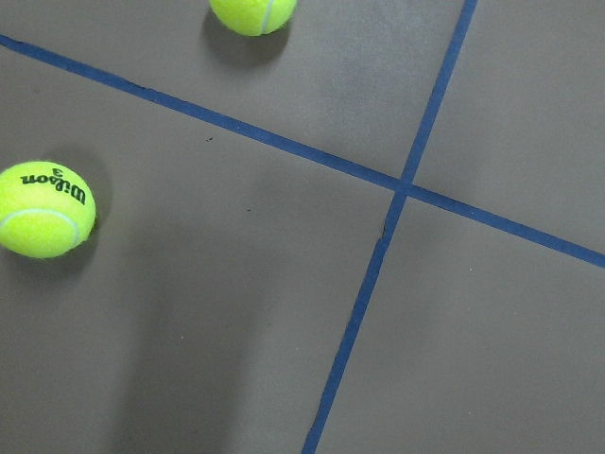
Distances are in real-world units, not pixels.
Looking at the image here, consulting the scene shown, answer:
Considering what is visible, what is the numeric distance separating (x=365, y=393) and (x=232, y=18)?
300 millimetres

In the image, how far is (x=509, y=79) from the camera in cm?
35.6

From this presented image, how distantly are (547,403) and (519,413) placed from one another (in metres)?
0.024

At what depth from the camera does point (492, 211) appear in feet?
1.152

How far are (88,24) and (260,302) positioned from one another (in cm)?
26.5

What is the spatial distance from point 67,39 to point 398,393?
15.30 inches

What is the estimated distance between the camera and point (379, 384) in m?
0.344

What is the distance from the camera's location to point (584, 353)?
0.347 metres

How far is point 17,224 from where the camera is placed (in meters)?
0.285

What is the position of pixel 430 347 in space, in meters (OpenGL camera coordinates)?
(0.100, -0.097, -0.346)

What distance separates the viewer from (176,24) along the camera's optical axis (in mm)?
355

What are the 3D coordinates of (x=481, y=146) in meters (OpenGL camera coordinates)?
(0.144, 0.064, -0.353)

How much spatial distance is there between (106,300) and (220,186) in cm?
12.7

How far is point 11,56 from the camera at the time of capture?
13.84 inches

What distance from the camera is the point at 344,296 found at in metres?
0.347

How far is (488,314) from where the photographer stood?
0.348 meters

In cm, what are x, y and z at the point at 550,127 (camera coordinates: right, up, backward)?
(20.1, 8.0, -35.5)

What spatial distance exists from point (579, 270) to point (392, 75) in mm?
217
